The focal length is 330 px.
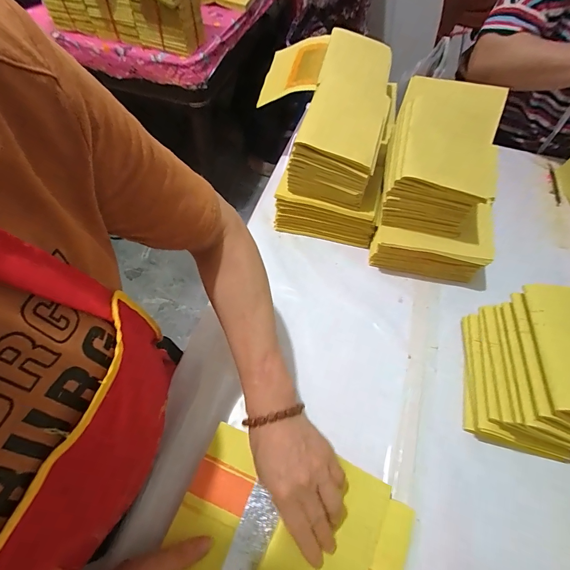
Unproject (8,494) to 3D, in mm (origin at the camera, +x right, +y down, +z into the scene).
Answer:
(-139, 106, 167)

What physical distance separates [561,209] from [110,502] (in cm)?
82.3

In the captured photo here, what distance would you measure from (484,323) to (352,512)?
0.987ft

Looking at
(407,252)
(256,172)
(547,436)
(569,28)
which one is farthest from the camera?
(256,172)

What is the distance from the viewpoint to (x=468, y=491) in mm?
407

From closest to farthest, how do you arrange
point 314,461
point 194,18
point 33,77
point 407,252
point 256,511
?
point 33,77 < point 314,461 < point 256,511 < point 407,252 < point 194,18

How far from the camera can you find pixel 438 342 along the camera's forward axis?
0.484 metres

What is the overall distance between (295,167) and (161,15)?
0.882 meters

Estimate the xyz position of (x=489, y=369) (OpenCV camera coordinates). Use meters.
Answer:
(0.262, 0.109, 0.426)

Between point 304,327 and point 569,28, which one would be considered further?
point 569,28

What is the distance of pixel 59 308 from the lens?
18.1cm

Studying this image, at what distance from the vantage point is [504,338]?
42.8 cm

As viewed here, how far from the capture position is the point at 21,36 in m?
0.153

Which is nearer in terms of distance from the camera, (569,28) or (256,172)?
(569,28)

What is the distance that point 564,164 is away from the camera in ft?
2.234

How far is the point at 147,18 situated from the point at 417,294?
113.7 centimetres

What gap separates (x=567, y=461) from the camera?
40.2cm

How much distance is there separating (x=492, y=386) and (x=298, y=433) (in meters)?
0.266

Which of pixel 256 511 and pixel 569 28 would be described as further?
pixel 569 28

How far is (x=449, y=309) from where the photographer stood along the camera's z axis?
51.3cm

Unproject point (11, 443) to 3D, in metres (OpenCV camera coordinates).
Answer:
(-0.137, 0.080, 0.167)

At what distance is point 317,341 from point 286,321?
2.11 inches

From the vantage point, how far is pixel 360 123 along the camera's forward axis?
0.739m
